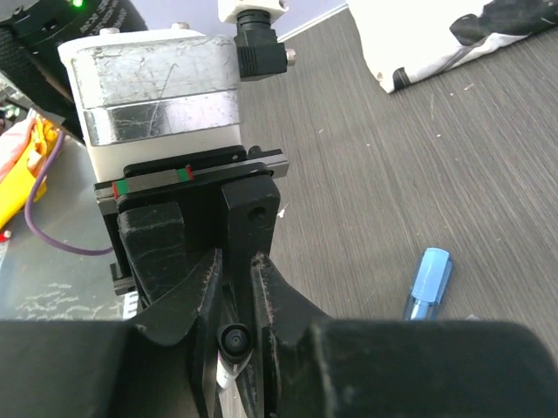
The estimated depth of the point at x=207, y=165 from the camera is 14.9 cm.
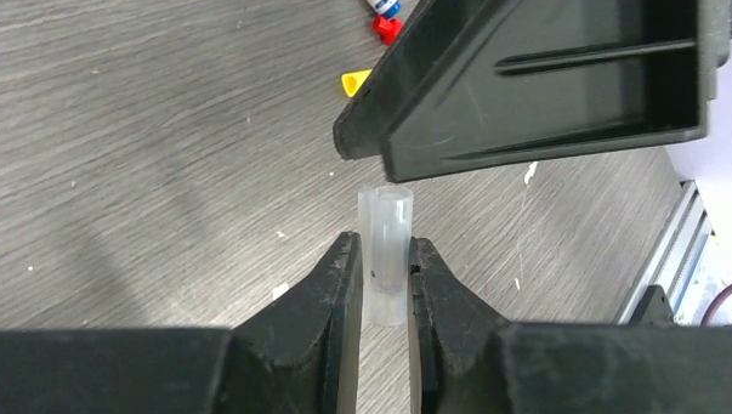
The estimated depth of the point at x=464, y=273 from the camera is 32.5 cm.
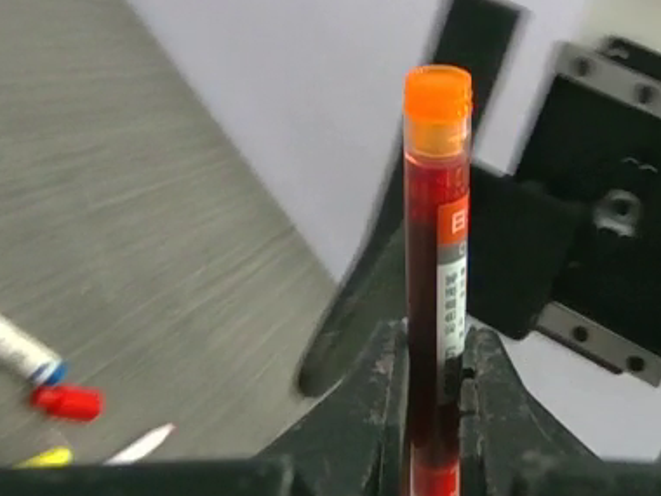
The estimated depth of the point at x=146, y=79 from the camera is 67.6 cm.
